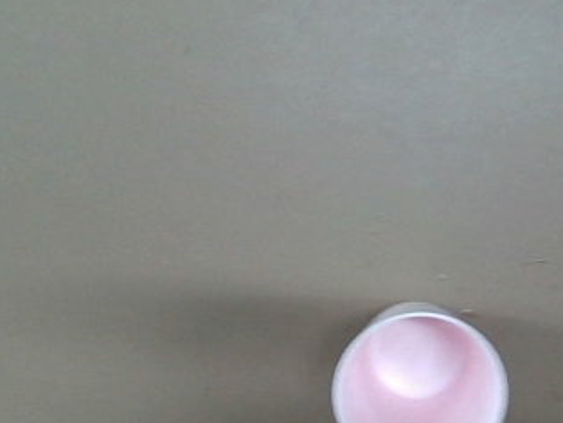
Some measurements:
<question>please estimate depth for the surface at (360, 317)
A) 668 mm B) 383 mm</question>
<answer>B</answer>
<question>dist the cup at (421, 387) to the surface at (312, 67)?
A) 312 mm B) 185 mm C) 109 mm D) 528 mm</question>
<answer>B</answer>
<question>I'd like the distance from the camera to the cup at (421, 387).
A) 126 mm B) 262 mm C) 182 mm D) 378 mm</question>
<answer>D</answer>
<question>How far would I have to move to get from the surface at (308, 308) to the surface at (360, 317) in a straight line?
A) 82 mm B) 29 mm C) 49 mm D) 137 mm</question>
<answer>B</answer>
